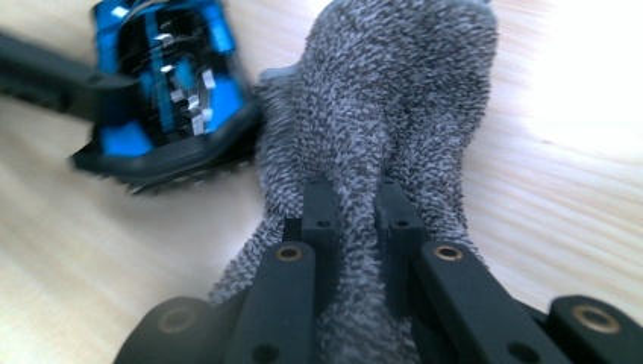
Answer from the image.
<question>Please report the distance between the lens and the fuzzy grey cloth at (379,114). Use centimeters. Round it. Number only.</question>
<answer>10</answer>
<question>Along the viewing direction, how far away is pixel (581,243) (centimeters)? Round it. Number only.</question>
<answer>12</answer>
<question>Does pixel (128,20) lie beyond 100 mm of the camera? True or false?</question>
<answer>true</answer>
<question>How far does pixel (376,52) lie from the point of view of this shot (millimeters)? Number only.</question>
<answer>97</answer>
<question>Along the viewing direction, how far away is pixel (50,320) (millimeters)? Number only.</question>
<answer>117</answer>
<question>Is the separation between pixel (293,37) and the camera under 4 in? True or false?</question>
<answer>false</answer>
